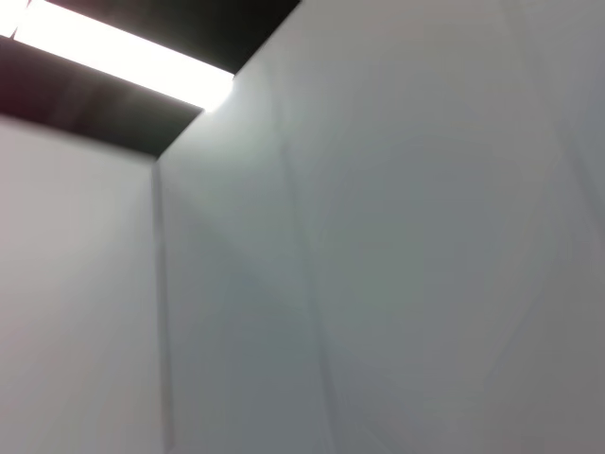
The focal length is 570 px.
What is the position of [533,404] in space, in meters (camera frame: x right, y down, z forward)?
(0.187, 0.146, 0.481)

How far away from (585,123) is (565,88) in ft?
0.130

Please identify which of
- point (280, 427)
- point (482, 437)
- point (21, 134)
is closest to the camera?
point (482, 437)

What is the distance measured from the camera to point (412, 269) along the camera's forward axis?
1.949ft

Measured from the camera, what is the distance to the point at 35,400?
0.863 metres

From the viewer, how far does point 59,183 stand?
104.1cm

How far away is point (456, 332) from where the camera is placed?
54.6 centimetres

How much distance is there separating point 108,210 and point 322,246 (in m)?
0.542

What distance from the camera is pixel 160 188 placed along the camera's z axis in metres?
1.142

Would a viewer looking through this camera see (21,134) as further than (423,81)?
Yes

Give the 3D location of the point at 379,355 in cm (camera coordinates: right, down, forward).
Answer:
(7.6, 13.7, 61.9)

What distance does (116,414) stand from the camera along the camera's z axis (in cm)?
92.8

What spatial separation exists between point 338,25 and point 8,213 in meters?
0.624

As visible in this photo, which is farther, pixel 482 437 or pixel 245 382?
pixel 245 382

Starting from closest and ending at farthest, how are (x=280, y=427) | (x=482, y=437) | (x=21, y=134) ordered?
1. (x=482, y=437)
2. (x=280, y=427)
3. (x=21, y=134)

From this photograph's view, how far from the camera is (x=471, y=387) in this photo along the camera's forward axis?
1.735 ft

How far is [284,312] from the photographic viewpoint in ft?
2.528

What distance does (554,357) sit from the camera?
470 mm

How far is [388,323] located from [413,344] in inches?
1.56

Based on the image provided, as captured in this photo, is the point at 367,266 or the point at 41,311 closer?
the point at 367,266

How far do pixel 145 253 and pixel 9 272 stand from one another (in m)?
0.238

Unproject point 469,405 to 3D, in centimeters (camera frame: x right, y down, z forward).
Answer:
(14.8, 16.3, 53.2)

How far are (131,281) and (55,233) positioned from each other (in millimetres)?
154
